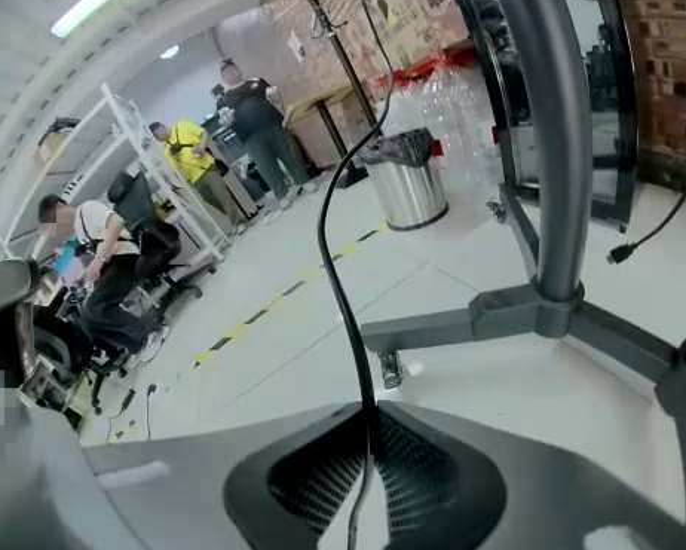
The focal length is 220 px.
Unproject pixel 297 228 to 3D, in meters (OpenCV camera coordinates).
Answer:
(-0.305, -0.313, 1.506)

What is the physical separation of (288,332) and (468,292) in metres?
0.486

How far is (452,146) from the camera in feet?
1.999

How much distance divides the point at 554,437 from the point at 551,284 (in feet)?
0.675

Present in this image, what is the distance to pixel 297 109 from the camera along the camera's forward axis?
1.427 metres

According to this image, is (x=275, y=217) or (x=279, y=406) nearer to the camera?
(x=279, y=406)

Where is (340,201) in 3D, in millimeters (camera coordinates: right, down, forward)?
(-21, -509, 1536)

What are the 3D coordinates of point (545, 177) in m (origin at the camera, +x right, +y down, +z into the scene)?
(0.172, -0.090, 0.142)

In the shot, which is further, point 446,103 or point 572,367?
point 446,103

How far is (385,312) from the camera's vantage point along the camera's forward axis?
504mm

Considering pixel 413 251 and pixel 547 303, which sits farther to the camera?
pixel 413 251

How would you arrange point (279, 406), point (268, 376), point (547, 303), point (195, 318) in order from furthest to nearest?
point (195, 318), point (268, 376), point (279, 406), point (547, 303)

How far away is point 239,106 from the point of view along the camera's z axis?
176.4 centimetres

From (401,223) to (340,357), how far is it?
1.644ft

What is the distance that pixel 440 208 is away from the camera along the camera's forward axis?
27.53 inches

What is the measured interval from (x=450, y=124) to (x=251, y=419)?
962mm

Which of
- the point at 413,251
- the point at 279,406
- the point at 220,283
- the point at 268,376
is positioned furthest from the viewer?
the point at 220,283

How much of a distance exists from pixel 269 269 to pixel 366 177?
3.859 ft

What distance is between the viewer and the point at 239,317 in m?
0.874

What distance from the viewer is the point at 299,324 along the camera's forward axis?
0.631 metres

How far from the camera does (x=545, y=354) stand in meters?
0.253

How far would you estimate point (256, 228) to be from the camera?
2457 mm

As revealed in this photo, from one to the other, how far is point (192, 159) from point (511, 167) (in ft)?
9.889
